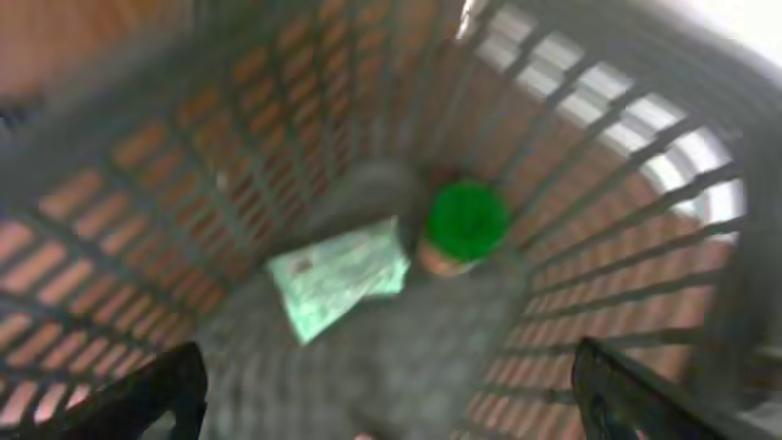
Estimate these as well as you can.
To make the green-capped bottle at 466,220 bump the pale green packet at 340,275 by a sideways shove, should the shove go leftward or rightward, as the camera sees it?

leftward

Should a gripper that must stay clear of the green-capped bottle at 466,220 avoid moving left from the pale green packet at 340,275, as seen by the camera?

no

